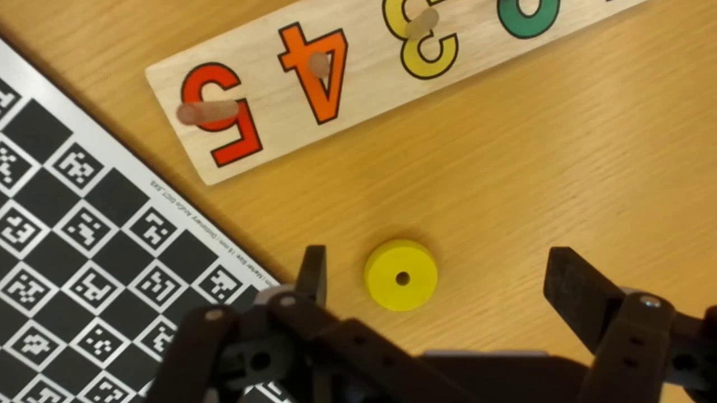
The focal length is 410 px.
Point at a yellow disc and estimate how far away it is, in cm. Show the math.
Pixel: (401, 272)
Opposite edges: (364, 275), (437, 275)
Apparent size = 437 - 364 = 73 px
Actual size ≈ 3.6 cm
Depth = focal length · actual size / apparent size = 410 · 3.6 / 73 = 20.2 cm
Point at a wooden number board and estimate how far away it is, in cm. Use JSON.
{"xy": [247, 66], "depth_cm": 16.7}
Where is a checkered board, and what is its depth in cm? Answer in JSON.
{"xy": [118, 259], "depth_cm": 18.8}
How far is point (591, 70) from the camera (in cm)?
18.7
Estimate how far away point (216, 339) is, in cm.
9.7
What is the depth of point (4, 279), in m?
0.184
